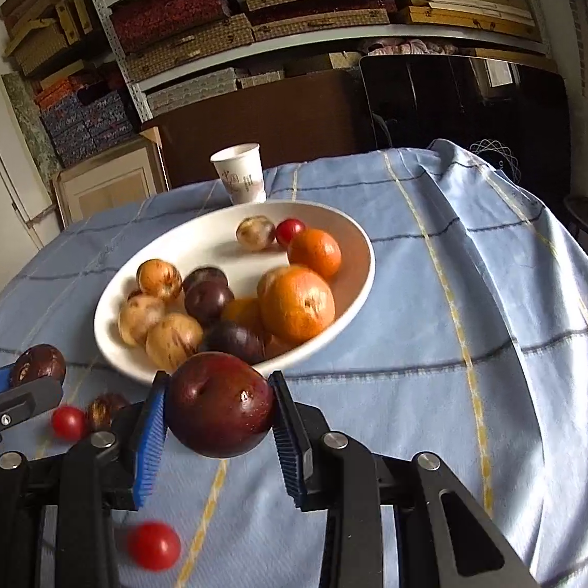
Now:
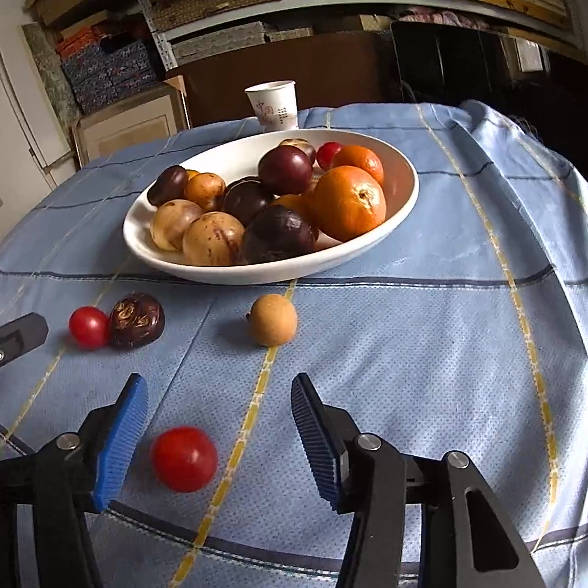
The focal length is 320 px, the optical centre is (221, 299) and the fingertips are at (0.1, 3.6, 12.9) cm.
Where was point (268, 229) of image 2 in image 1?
[216, 346]
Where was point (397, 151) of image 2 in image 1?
[355, 225]
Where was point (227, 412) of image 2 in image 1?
[189, 505]
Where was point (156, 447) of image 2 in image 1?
[130, 538]
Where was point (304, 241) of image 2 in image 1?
[252, 353]
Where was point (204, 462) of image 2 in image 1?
[170, 549]
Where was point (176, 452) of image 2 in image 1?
[147, 541]
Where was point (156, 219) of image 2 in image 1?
[123, 317]
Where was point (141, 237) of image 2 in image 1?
[110, 332]
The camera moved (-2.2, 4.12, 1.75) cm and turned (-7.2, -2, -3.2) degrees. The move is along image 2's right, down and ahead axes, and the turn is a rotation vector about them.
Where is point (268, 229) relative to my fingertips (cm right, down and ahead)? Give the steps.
Match in image 1: (216, 346)
Lens distortion: small
Corrected for the turn = (216, 346) rotated by (7.2, 2, 3.2) degrees = (226, 305)
Shift in y = 305 - 229 = 76 px
Pixels from centre = 305 - 299 = 6 px
Depth = (focal length * move down - pixels from centre * move ahead) / shift = (320 * 4.12 - 6 * 1.75) / 76 = (1318.4 - 10.5) / 76 = 1307.9 / 76 = 17.2 cm
Right of the camera = (x - centre x) * depth / focal length = (268 - 221) * 17.2 / 320 = 2.5 cm
Down from the camera = (y - centre y) * depth / focal length = (229 - 299) * 17.2 / 320 = -3.8 cm
Offset = (right, down, depth) - fingertips = (2.5, -3.8, 17.2) - (0.1, 3.6, 12.9) = (2.4, -7.4, 4.3) cm
Between the fingers? no
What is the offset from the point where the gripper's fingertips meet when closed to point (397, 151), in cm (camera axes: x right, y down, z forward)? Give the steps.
Match in image 1: (355, 225)
Lens distortion: too large to triangulate
Estimated depth: about 23.2 cm
Right of the camera: about 15.8 cm
Down from the camera: about -13.2 cm
Offset = (right, down, depth) - fingertips = (15.8, -13.2, 23.2) - (0.1, 3.6, 12.9) = (15.7, -16.8, 10.3) cm
Between the fingers? no
